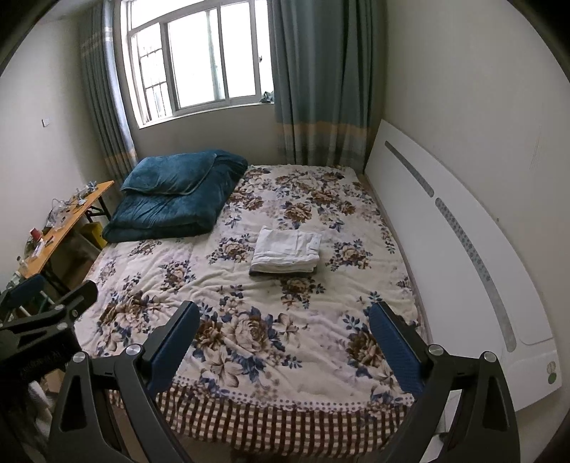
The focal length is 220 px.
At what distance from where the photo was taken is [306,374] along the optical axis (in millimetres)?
611

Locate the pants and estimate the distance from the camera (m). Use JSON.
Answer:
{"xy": [287, 251], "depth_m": 0.895}

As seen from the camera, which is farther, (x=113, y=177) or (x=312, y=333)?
(x=113, y=177)

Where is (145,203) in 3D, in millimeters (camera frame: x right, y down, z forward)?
(-894, -241, 1185)

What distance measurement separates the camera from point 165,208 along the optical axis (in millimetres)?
1138

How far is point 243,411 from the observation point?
0.51m

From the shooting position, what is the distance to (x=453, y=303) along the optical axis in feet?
1.99

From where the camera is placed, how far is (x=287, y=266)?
861 mm

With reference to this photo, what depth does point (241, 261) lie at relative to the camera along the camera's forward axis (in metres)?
0.99

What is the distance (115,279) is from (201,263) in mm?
523

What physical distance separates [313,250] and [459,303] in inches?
24.42

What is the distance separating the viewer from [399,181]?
1.12 metres

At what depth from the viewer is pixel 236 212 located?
1257 millimetres

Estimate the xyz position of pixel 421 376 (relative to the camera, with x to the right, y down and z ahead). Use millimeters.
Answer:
(58, 58, 67)

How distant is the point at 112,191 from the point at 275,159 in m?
1.90

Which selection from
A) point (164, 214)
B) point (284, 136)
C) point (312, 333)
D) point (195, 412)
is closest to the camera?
point (195, 412)

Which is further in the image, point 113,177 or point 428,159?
point 113,177

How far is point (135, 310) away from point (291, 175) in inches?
51.42
